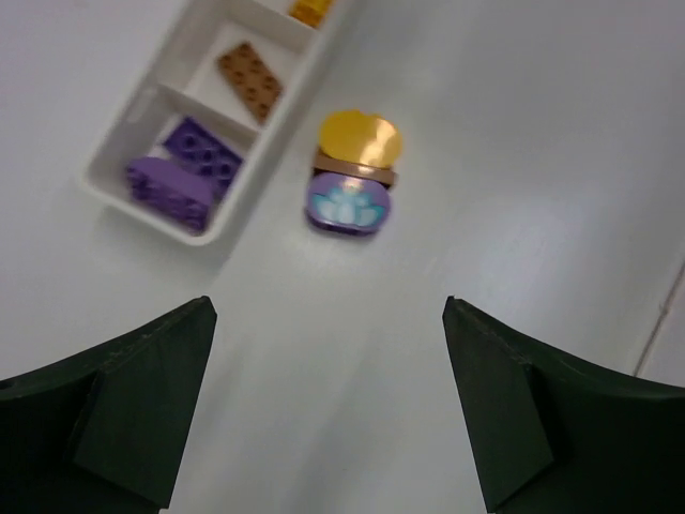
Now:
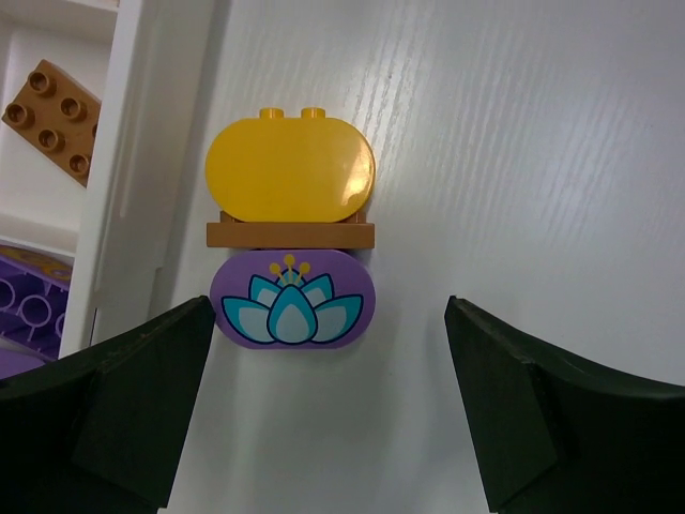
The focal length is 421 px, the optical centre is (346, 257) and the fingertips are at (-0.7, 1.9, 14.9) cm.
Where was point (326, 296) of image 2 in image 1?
[367, 203]
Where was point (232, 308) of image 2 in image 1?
[317, 200]
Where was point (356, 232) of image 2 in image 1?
[387, 175]
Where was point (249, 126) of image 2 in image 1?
[345, 114]
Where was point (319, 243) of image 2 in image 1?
[368, 176]
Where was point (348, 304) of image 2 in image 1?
[377, 209]
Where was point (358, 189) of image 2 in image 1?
[392, 153]
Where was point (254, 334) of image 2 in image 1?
[325, 215]
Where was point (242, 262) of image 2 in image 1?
[327, 178]
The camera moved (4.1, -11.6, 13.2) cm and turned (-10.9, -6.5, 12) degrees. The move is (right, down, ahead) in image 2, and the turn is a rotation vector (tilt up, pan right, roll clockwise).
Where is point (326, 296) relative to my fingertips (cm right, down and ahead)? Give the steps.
Match in image 1: (367, 203)
Lens distortion: small
With the camera's turn undone = (367, 203) rotated by (10.9, 6.5, -12) degrees = (396, 109)
Disparity in y = 109 - 296 = -187 px
Pixels from centre = 109 - 257 = -148 px
Depth = (focal length * move down - pixels from centre * move ahead) / disparity = (421 * (-11.6) - (-148) * 13.2) / (-187) = (-4883.6 - (-1953.6)) / (-187) = -2930 / (-187) = 15.7 cm
Right of the camera = (x - centre x) * depth / focal length = (326 - 346) * 15.7 / 421 = -0.7 cm
Down from the camera = (y - centre y) * depth / focal length = (296 - 257) * 15.7 / 421 = 1.5 cm
From the fingertips = (right, down, depth) - fingertips = (-0.7, 1.5, 15.7) - (-0.7, 1.9, 14.9) = (0.0, -0.4, 0.8) cm
If I closed now, would that point be between the fingertips? maybe
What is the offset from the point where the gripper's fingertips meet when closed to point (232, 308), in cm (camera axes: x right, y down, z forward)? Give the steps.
Match in image 1: (317, 200)
Lens distortion: small
With the camera's turn undone = (317, 200) rotated by (10.9, 6.5, -12) degrees = (344, 119)
Disparity in y = 119 - 308 = -189 px
Pixels from centre = 119 - 257 = -138 px
Depth = (focal length * move down - pixels from centre * move ahead) / disparity = (421 * (-11.6) - (-138) * 13.2) / (-189) = (-4883.6 - (-1821.6)) / (-189) = -3062 / (-189) = 16.2 cm
Right of the camera = (x - centre x) * depth / focal length = (232 - 346) * 16.2 / 421 = -4.4 cm
Down from the camera = (y - centre y) * depth / focal length = (308 - 257) * 16.2 / 421 = 2.0 cm
From the fingertips = (right, down, depth) - fingertips = (-4.4, 2.0, 16.2) - (-0.7, 1.9, 14.9) = (-3.7, 0.1, 1.3) cm
If I closed now, would that point be between the fingertips? maybe
